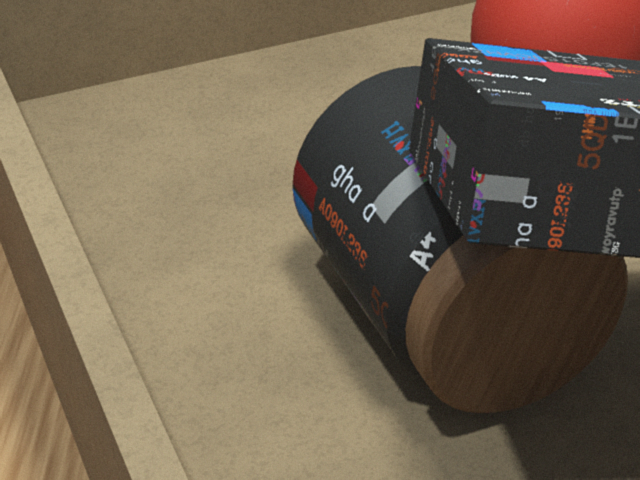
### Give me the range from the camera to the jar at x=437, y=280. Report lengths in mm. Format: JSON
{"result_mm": 376}

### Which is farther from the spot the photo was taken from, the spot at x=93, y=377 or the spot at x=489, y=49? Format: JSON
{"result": "spot at x=489, y=49"}

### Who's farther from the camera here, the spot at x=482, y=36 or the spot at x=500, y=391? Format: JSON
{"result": "spot at x=482, y=36"}

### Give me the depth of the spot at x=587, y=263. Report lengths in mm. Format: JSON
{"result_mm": 385}

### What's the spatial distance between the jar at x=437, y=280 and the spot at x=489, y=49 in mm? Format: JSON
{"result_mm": 70}

